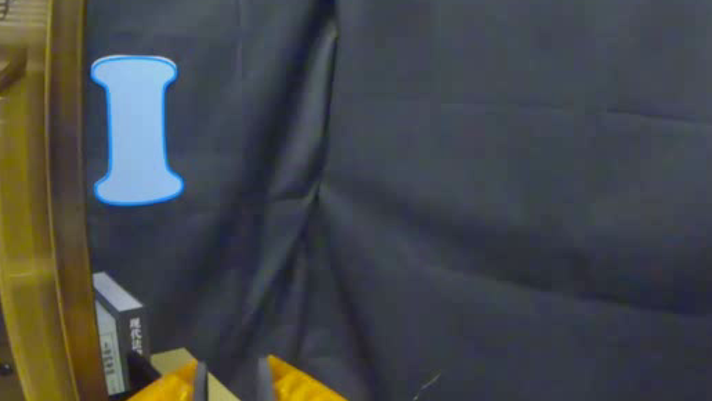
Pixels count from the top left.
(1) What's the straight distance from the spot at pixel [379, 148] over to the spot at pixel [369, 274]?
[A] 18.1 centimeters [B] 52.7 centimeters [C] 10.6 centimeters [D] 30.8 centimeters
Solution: [D] 30.8 centimeters
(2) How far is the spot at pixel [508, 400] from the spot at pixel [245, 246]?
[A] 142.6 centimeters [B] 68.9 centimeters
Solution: [B] 68.9 centimeters
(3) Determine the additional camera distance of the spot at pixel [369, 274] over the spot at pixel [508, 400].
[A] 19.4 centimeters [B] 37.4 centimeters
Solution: [A] 19.4 centimeters
